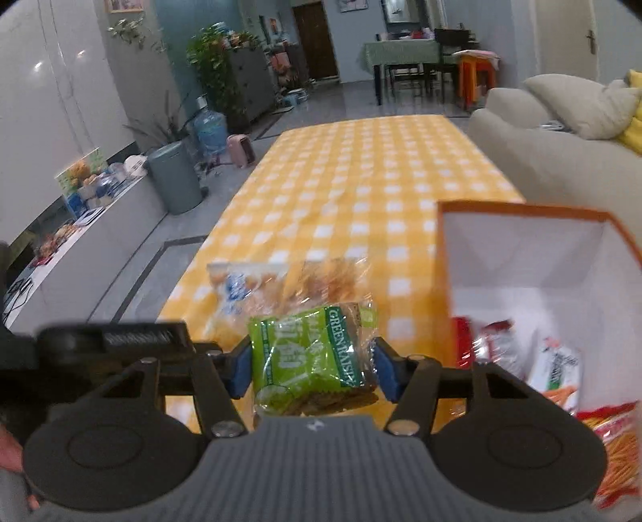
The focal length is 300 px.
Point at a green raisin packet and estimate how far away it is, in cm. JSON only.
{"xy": [311, 357], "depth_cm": 11.1}
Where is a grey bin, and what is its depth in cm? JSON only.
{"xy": [172, 171], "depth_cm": 147.7}
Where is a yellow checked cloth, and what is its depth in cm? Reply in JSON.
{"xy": [346, 189], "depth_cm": 54.6}
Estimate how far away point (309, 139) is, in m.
0.853
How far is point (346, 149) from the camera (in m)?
0.715
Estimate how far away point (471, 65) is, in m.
1.902
